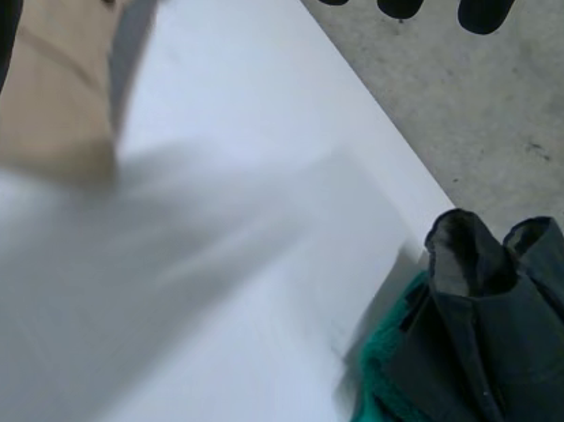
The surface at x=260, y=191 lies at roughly 34.2 cm from the camera.
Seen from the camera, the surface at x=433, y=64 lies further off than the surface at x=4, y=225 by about 42.0 cm.
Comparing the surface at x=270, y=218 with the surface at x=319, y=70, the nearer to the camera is the surface at x=270, y=218.
